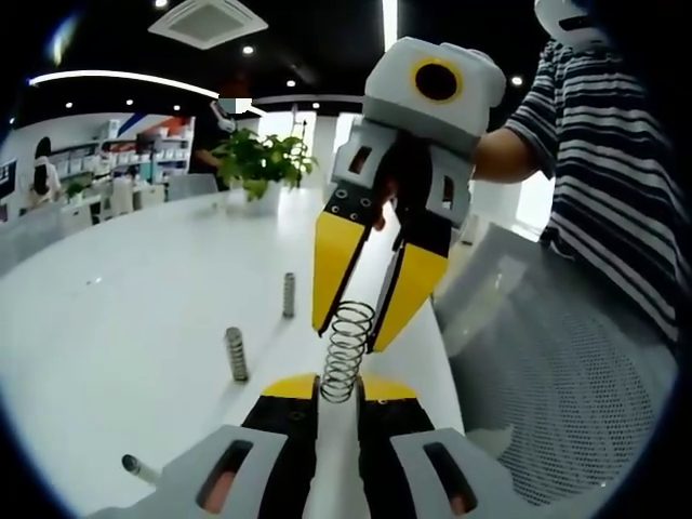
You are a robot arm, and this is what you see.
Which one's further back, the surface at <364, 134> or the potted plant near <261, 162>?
the potted plant near <261, 162>

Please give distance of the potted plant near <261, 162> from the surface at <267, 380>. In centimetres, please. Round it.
73cm

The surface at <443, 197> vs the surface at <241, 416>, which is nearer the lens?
the surface at <443, 197>

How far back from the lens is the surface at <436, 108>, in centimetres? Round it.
10cm

